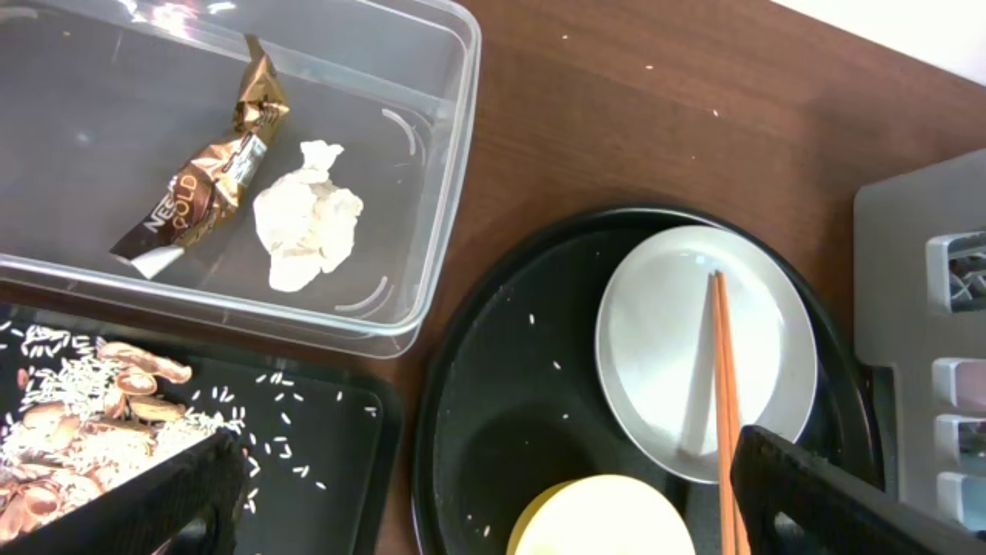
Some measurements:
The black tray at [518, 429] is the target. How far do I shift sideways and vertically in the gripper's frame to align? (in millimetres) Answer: right: 17 mm and down: 169 mm
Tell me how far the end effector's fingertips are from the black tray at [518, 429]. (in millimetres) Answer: 254 mm
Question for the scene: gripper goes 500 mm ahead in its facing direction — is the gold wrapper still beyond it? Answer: no
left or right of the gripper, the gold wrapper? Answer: left
